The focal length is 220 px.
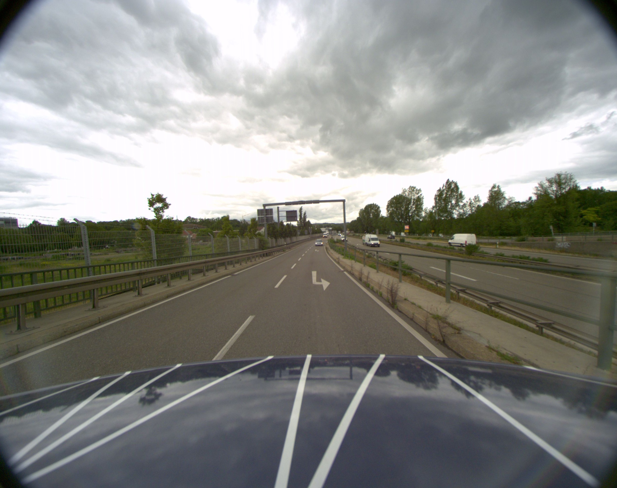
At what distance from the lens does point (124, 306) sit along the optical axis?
598 cm

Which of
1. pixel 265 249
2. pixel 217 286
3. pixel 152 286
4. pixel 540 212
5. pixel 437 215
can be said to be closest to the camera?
pixel 152 286

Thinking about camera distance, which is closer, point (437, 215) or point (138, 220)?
point (138, 220)

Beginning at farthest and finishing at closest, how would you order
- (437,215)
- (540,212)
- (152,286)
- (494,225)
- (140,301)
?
(437,215) → (494,225) → (540,212) → (152,286) → (140,301)

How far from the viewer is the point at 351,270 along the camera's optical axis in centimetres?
1166

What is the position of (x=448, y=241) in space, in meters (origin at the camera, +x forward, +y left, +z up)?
(53.96, -34.67, 1.25)

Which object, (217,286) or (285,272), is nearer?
(217,286)

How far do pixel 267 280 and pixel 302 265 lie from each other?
6442 millimetres

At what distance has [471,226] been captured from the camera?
223 ft

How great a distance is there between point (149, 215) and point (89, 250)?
5.63 metres

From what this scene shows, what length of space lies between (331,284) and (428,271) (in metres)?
14.9

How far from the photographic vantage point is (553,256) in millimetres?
26928

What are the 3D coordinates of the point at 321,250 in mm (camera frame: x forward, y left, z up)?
(34971, -1984, -696)

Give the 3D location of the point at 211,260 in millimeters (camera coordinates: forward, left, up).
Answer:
(12574, 5725, -804)

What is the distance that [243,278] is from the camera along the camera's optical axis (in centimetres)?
1128

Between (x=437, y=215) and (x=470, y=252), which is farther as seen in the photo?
(x=437, y=215)

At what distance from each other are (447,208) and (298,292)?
257 ft

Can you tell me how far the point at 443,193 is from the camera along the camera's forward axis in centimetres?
7224

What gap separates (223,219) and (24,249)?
14.6 meters

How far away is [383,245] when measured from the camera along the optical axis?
49808 mm

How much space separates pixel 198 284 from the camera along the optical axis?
9.13 metres

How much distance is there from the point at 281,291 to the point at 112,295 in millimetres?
5042

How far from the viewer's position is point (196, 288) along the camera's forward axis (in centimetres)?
861
